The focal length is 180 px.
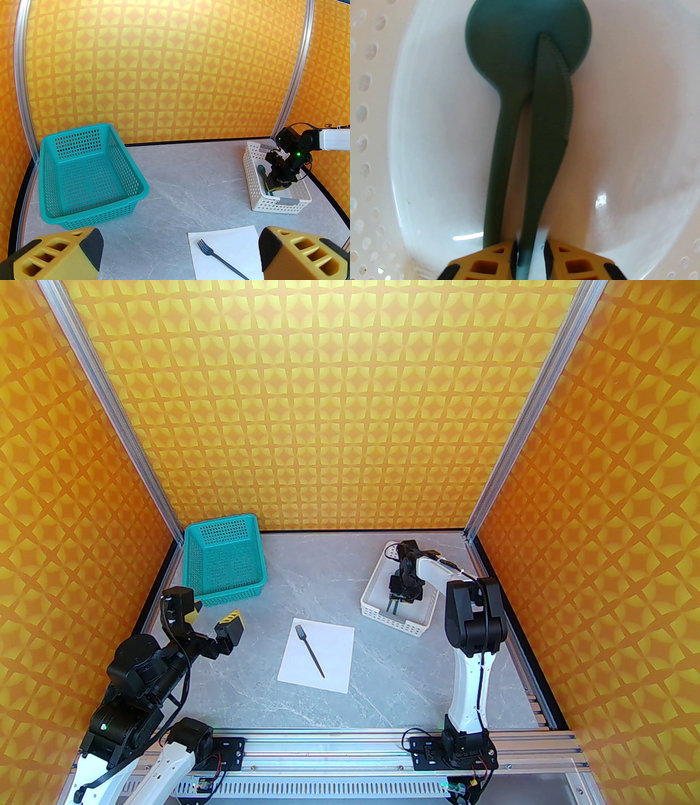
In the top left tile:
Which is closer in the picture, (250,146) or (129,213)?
(129,213)

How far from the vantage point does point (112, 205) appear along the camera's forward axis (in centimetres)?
34.3

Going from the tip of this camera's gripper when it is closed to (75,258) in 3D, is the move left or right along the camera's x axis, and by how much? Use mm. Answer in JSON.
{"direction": "left", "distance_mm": 40}

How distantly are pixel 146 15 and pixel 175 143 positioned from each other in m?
0.510

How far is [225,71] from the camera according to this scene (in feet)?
2.150

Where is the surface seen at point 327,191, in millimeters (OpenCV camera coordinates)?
(722, 217, 612)

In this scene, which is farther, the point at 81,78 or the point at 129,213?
the point at 81,78

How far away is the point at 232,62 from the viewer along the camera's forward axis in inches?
25.28

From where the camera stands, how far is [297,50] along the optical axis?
0.661 metres

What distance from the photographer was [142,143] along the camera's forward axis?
72.7 centimetres

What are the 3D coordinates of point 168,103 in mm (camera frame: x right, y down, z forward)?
(-26, -157, 668)

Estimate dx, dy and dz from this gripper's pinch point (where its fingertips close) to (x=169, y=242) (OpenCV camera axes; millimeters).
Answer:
(-10, 183, 304)

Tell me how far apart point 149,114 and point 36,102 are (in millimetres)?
441

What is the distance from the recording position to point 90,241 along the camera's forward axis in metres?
0.077

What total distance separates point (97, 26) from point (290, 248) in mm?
631

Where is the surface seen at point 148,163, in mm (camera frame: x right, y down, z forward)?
(-93, 58, 623)

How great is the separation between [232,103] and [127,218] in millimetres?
609

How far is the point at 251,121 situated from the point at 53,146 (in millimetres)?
854

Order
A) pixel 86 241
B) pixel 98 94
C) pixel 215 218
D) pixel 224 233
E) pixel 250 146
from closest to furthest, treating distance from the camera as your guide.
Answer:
pixel 86 241
pixel 224 233
pixel 215 218
pixel 98 94
pixel 250 146

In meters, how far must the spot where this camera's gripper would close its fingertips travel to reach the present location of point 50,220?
0.317

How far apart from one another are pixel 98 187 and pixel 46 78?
406 mm

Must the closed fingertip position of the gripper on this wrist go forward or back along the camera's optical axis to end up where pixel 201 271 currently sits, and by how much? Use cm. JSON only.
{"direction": "forward", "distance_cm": 24.4}

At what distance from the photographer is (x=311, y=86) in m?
0.674

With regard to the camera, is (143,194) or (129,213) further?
(129,213)

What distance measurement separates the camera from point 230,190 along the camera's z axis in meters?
0.565

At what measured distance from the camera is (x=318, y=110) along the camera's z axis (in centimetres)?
65.4

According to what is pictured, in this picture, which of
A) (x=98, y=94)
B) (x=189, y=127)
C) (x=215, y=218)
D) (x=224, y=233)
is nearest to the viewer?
(x=224, y=233)
